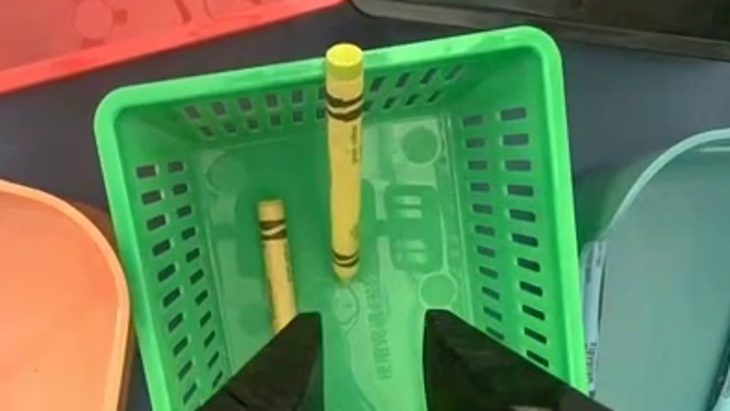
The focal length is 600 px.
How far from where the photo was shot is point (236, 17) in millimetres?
139

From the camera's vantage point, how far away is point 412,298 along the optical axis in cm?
20.9

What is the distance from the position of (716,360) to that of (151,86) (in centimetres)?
21.2

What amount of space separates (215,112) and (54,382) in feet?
0.370

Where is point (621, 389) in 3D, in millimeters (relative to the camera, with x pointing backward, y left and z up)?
(-220, -92, -66)

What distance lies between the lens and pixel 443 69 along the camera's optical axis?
158mm

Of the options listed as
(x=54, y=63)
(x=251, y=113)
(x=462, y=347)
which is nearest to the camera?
(x=462, y=347)

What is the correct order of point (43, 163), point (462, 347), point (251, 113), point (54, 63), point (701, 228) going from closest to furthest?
point (462, 347) → point (54, 63) → point (251, 113) → point (43, 163) → point (701, 228)

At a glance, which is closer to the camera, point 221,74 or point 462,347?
point 462,347

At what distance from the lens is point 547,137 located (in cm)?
15.4

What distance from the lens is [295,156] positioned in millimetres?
199

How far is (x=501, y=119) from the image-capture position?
174 millimetres

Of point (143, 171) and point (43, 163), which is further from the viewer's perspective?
point (43, 163)

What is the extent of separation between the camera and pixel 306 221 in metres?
0.202

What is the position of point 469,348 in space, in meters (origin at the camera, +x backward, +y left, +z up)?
(-0.089, -0.015, -0.021)

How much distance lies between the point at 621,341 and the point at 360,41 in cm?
13.8

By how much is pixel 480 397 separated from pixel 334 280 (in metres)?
0.130

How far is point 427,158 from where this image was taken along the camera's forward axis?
0.205 m

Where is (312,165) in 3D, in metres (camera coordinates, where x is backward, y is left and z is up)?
(-0.200, 0.018, 0.013)

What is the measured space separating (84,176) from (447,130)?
0.397 feet

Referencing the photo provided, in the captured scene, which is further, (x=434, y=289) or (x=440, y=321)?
(x=434, y=289)

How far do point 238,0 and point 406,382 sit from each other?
0.456 ft

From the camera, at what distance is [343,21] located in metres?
0.199
